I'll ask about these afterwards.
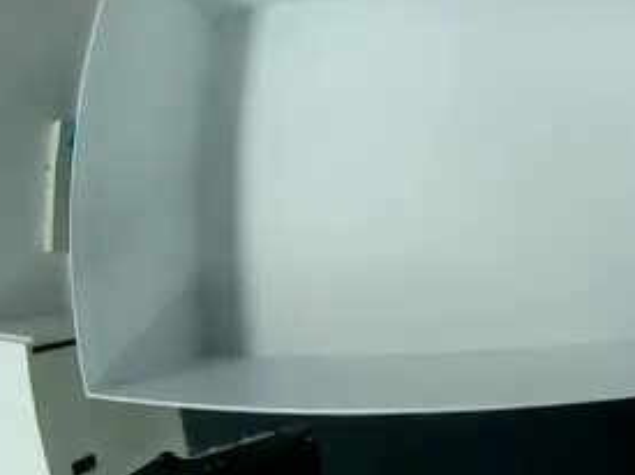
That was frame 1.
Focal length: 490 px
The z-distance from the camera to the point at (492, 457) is 0.315 m.
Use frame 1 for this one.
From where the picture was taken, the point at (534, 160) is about 0.315 m away.
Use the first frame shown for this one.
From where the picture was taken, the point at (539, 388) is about 0.205 m away.
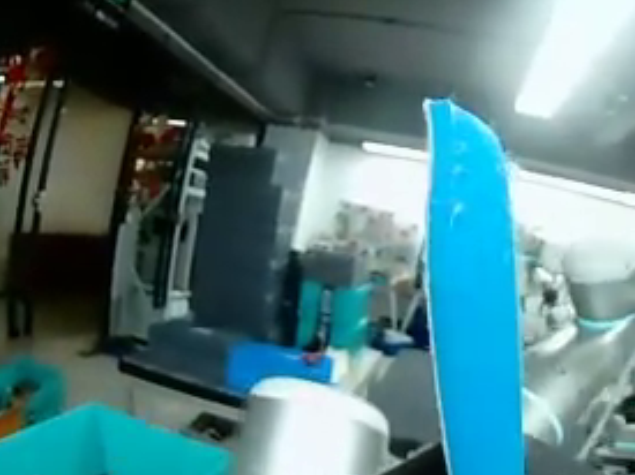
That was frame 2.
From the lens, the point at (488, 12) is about 2.700 m away.
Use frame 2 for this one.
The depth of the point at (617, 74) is 2.662 m.
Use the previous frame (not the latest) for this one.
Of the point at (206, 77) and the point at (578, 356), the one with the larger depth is the point at (206, 77).
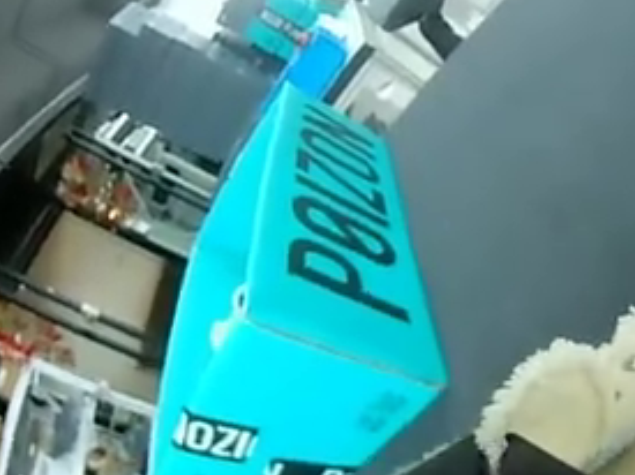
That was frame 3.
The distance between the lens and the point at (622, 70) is 0.296 m.
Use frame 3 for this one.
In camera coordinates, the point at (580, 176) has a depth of 0.293 m.
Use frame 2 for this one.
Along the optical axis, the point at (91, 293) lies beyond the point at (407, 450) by 2.652 m.
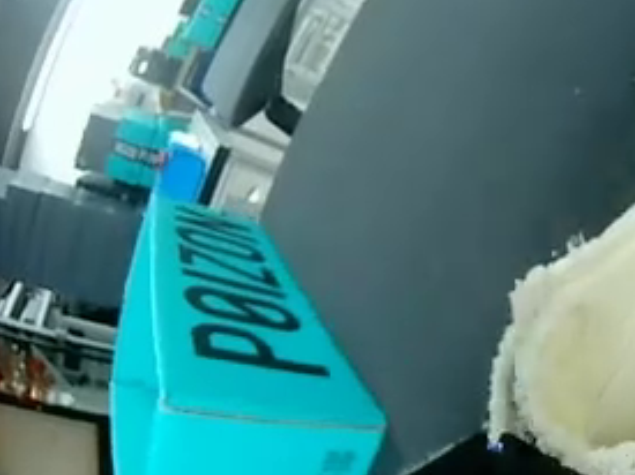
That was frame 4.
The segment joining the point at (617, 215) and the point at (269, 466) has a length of 0.251 m.
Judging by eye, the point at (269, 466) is 0.286 m from the camera.
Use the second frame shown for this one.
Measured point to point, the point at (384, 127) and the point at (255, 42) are 1.479 m apart.
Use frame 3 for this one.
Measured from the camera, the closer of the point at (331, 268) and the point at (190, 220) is the point at (331, 268).
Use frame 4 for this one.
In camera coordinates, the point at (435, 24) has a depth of 0.422 m.
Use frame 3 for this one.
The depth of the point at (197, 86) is 1.688 m.
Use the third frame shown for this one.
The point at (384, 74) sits 1.270 m from the camera.
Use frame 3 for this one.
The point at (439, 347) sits 0.354 m from the camera.
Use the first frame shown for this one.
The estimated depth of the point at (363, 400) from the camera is 0.224 m.
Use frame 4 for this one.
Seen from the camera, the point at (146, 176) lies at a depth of 1.803 m.
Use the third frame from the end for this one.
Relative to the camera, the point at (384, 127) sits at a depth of 4.525 m.
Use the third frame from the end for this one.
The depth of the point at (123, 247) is 3.950 m.
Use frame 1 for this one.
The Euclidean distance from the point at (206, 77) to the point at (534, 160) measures 0.286 m.
